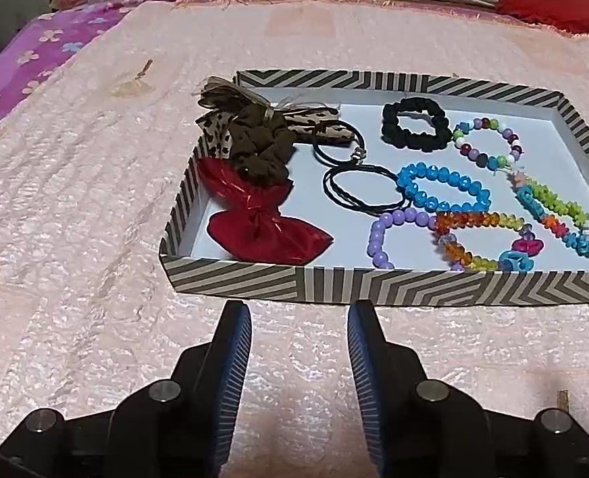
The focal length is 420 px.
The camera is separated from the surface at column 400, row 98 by thirty-seven centimetres.
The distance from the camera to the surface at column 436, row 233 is twenty-seven centimetres.
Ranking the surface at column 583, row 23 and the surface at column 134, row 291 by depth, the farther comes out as the surface at column 583, row 23.
